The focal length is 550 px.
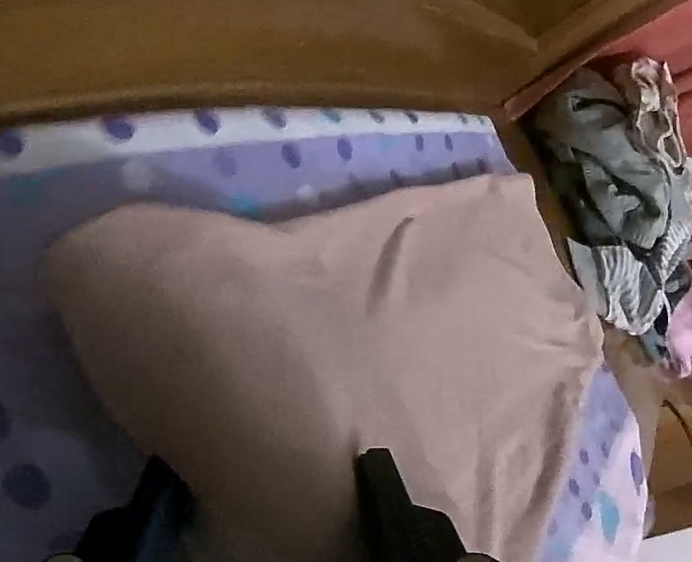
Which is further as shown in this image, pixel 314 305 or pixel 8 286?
pixel 314 305

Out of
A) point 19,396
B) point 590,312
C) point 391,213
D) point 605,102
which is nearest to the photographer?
point 19,396

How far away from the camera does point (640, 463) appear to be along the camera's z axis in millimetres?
446

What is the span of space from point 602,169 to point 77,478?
2.001 ft

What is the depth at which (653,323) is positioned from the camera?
64.2cm

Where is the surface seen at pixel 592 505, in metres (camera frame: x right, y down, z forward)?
(0.176, 0.149, 0.330)

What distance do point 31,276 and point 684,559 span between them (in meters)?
1.78

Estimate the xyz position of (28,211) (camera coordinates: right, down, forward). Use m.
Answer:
(-0.094, -0.023, 0.144)

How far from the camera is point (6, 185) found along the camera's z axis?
0.14 m

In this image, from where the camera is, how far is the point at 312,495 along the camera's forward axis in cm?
10.8

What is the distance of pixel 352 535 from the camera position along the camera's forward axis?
10.3 cm

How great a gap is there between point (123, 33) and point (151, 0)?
16 millimetres

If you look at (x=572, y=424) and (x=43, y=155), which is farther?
(x=572, y=424)

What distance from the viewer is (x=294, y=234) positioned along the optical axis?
0.693ft

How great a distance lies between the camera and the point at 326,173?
264 millimetres

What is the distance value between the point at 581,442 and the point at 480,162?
8.85 inches

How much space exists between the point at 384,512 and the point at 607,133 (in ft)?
1.90

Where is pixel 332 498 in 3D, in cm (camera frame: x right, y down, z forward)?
(-0.2, 4.5, 10.7)

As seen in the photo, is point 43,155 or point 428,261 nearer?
point 43,155

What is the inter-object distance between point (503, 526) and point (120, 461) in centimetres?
18.9

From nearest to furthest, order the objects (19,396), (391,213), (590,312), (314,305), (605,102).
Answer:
(19,396) < (314,305) < (391,213) < (590,312) < (605,102)

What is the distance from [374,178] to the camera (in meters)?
0.30

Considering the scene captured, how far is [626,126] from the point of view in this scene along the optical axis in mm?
546
